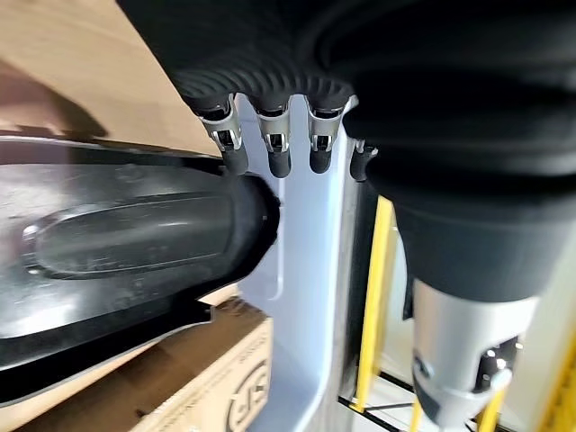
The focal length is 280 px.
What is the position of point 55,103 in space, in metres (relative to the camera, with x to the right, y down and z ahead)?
(-0.144, -0.078, 0.168)

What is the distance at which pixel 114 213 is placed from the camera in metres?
0.20

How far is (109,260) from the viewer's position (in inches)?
7.82

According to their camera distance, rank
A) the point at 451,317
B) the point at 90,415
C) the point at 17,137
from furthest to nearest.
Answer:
the point at 90,415 > the point at 17,137 > the point at 451,317

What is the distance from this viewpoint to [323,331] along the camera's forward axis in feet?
1.23

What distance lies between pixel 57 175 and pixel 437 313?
0.21 metres

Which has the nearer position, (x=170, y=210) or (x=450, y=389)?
(x=450, y=389)

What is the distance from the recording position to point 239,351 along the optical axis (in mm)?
287

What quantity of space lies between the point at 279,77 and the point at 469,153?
5.2 cm

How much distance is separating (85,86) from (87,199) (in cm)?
7.2

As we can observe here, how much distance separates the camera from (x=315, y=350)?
384 mm

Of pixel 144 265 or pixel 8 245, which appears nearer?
pixel 8 245

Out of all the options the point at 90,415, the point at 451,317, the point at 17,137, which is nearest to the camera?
the point at 451,317

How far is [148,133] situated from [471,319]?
0.24 metres

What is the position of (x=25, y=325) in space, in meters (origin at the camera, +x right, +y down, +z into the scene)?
(-0.164, 0.056, 0.169)

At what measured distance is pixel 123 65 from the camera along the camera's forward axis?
194 millimetres

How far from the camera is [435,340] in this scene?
6.9 cm

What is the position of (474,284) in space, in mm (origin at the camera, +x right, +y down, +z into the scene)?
(36, 10, 57)

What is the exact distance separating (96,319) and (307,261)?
225mm

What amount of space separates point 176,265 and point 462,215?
23.5 cm

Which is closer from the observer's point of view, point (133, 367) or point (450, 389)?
point (450, 389)

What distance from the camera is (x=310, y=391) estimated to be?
391 mm

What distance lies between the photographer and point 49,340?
179 mm
